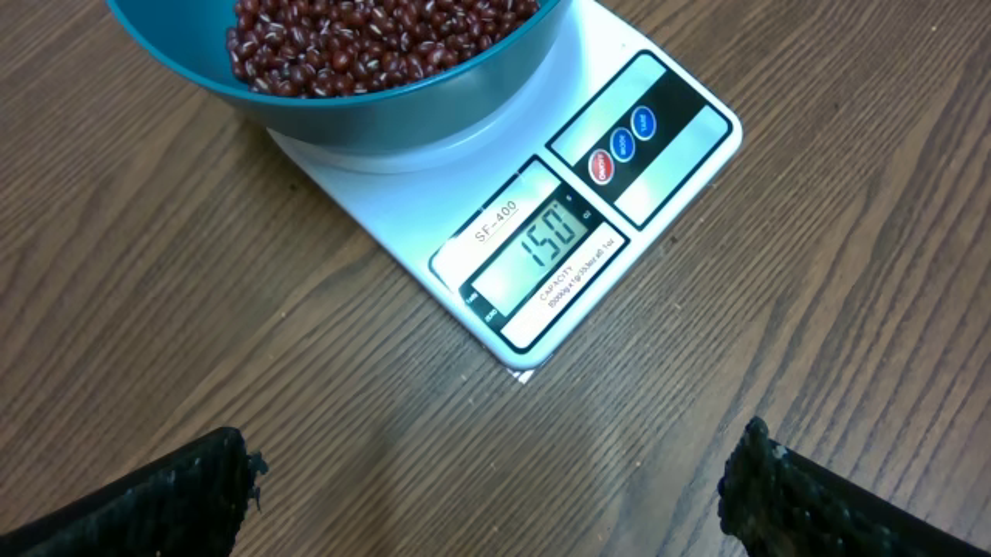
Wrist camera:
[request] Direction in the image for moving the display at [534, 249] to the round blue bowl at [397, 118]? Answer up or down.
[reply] up
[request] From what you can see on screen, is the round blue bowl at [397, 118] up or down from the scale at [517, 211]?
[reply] up
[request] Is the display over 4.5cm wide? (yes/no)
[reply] no
